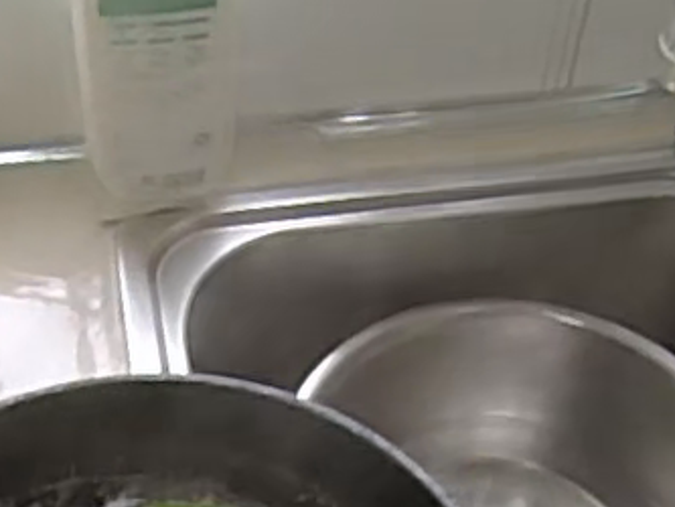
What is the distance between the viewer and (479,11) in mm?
803

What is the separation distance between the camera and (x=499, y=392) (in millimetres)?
705

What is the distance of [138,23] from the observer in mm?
664

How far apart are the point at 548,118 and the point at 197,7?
0.282 m

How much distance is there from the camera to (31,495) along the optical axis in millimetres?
545

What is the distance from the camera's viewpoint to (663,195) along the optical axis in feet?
2.508

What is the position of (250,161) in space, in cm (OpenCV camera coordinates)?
(-5.8, -6.1, 79.4)

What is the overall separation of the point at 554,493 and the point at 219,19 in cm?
38.1

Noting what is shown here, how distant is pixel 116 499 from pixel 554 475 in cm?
36.1

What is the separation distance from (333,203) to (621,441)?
0.239 meters

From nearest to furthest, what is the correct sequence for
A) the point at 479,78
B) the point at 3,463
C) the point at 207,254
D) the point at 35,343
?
the point at 3,463 < the point at 35,343 < the point at 207,254 < the point at 479,78

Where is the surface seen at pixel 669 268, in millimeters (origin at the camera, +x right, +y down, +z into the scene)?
(209, 9, 768)

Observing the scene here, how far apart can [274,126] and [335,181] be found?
0.055 meters

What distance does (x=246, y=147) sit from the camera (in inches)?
31.23

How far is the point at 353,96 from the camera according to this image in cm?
81.5

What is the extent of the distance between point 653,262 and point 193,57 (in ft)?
1.044

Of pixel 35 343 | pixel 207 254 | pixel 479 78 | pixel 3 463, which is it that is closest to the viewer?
pixel 3 463

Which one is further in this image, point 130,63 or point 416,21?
point 416,21

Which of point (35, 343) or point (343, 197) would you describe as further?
point (343, 197)

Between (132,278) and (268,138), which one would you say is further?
(268,138)

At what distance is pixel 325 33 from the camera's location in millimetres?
786

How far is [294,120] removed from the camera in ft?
2.655

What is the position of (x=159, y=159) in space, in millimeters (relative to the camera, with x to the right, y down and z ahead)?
(-109, -58, 731)
